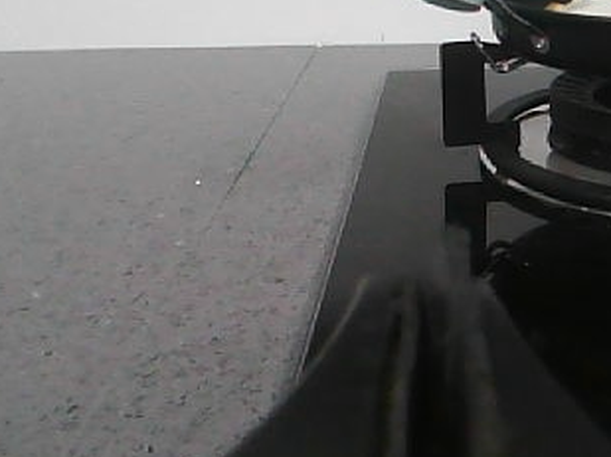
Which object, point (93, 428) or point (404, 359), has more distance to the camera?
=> point (93, 428)
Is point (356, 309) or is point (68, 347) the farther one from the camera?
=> point (68, 347)
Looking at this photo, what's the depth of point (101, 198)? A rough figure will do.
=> 47 cm
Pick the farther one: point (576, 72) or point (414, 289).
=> point (576, 72)
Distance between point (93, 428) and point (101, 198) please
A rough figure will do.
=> 19 cm
